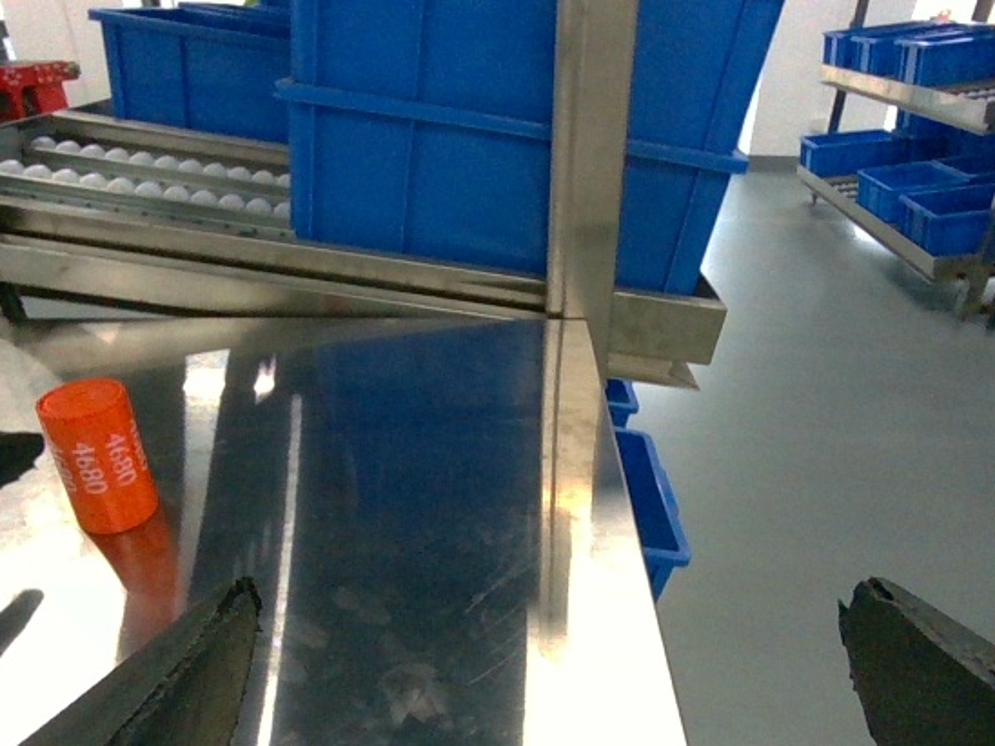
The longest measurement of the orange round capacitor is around 3.6 inches.
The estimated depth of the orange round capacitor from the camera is 15.5 inches.
